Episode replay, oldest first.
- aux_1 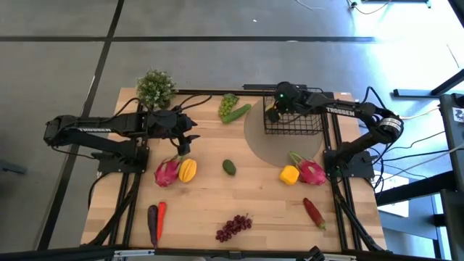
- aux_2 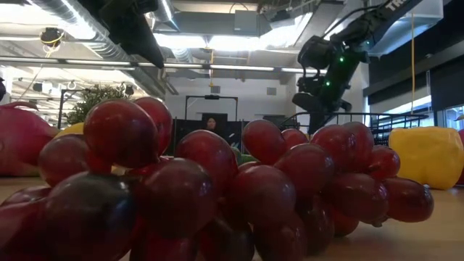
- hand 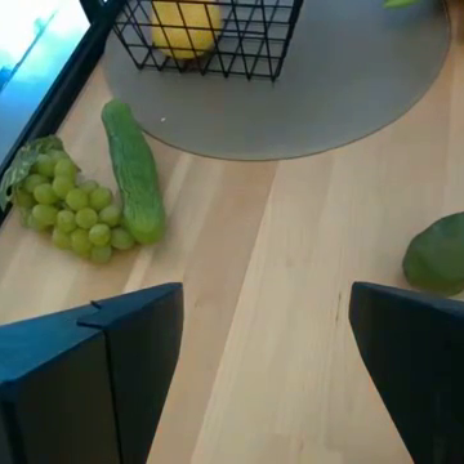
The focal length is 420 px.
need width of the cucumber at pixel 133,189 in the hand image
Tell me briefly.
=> Just about 1.5 inches.
